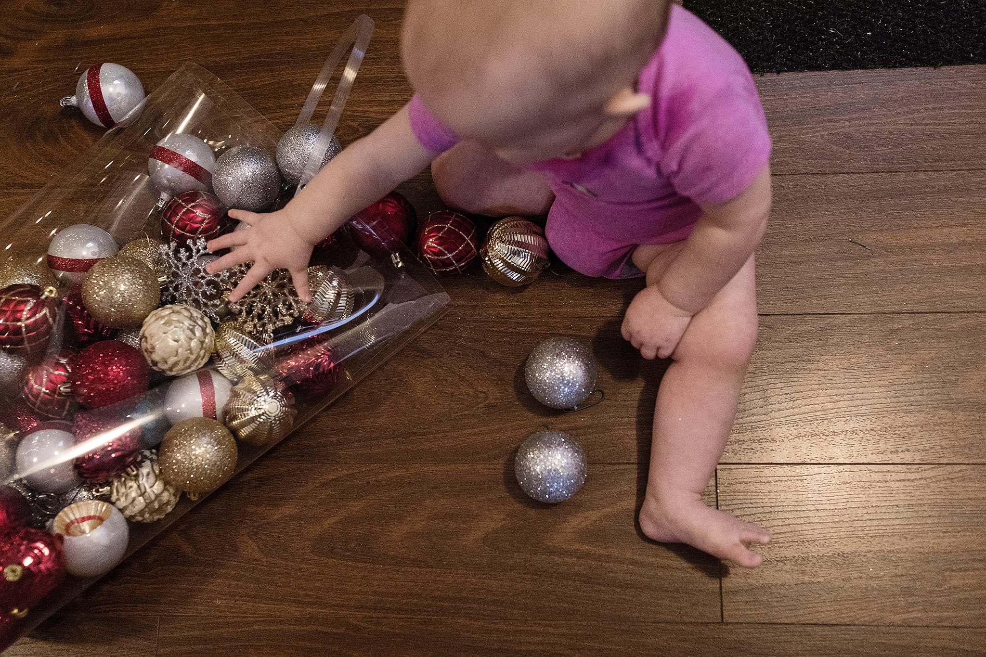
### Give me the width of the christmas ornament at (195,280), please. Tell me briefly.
About 2.7 in across.

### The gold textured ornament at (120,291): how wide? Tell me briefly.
2.3 in or so.

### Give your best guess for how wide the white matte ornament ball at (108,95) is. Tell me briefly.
2.3 in

